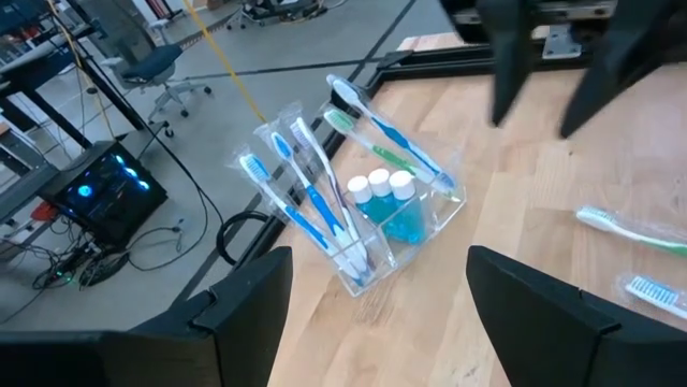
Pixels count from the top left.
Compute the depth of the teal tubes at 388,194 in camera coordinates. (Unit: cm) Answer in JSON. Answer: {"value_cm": 36.2}
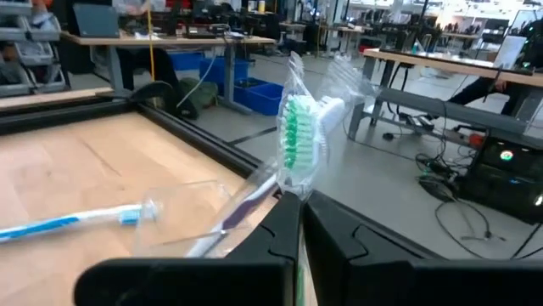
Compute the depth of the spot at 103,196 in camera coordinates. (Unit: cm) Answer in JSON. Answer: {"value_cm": 30.2}
